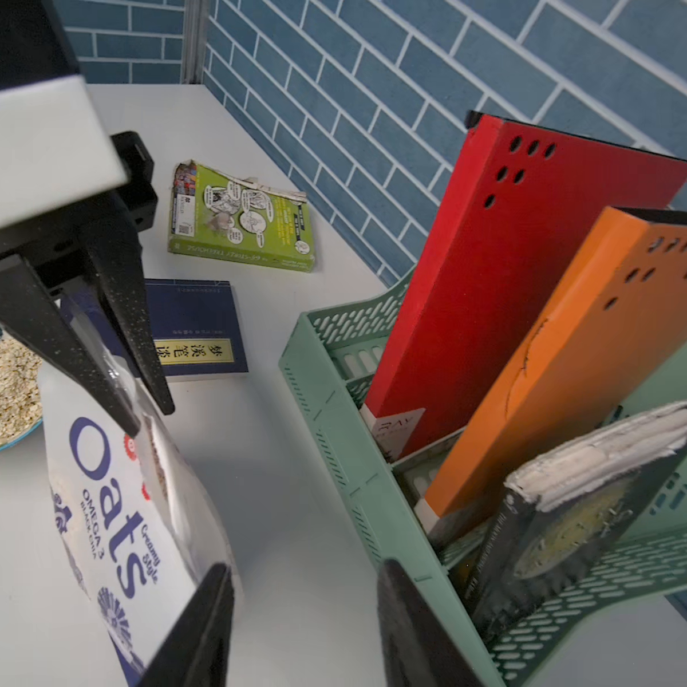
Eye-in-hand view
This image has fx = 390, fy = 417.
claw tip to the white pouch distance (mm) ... 134
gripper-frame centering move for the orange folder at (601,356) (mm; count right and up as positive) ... (+191, -21)
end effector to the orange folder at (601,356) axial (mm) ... 157
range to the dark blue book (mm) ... 458
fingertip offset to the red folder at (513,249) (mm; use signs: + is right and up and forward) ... (+152, +29, +215)
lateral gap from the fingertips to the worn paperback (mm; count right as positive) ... +175
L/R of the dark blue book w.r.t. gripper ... left
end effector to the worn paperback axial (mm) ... 115
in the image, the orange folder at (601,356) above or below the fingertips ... above
